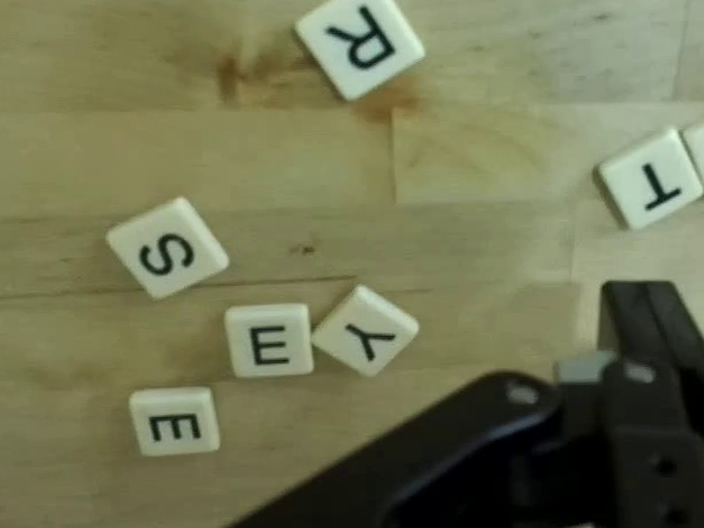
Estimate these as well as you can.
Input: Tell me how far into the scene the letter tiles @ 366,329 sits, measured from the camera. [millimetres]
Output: 200
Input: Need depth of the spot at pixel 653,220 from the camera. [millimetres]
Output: 184
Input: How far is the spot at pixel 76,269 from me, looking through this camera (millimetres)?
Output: 196
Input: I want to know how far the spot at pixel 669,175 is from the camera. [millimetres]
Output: 178
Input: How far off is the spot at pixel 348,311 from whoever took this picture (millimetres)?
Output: 198
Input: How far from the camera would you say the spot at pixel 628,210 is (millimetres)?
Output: 183
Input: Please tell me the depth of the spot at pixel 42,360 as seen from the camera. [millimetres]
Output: 209
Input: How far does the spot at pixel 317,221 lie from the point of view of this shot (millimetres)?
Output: 189
